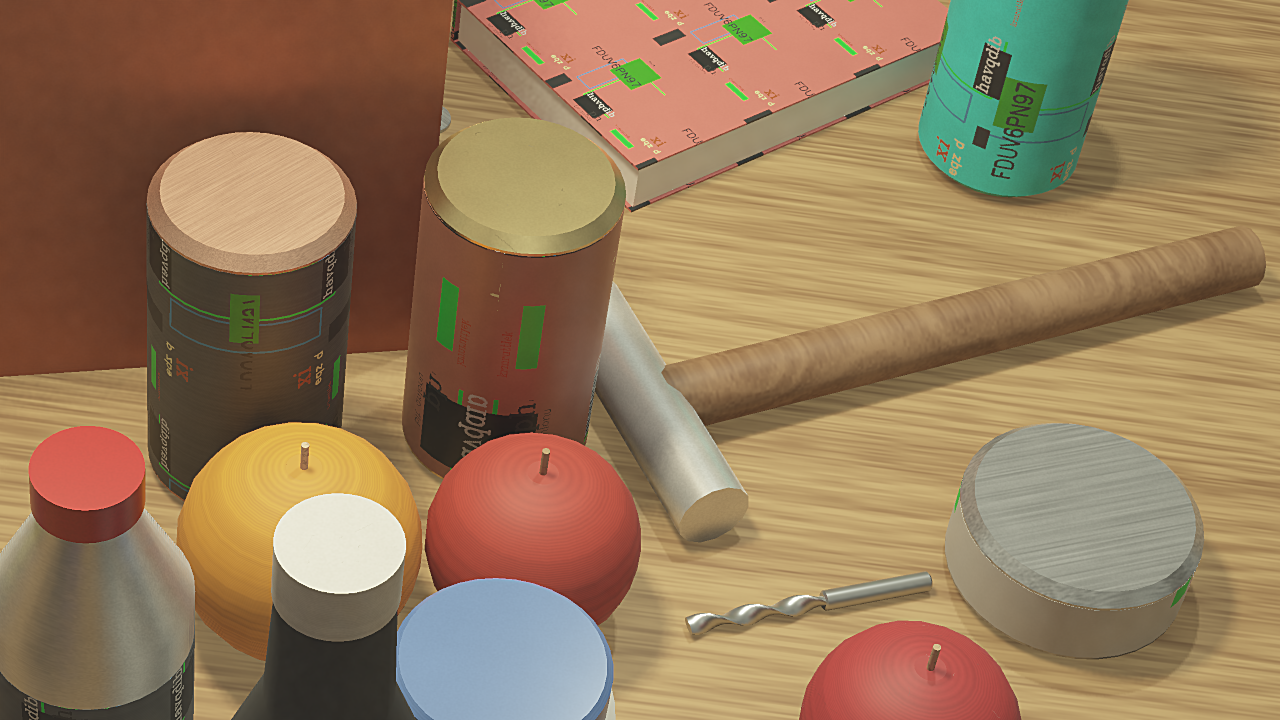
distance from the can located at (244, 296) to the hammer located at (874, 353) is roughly 0.25 m
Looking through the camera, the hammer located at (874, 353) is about 0.98 m away.
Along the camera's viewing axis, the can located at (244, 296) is 0.84 m out.
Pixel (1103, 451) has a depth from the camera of 0.94 m.
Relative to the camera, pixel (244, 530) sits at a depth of 0.83 m.
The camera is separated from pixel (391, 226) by 0.94 m.
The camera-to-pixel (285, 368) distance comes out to 0.87 m.
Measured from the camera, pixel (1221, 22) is 1.19 m away.
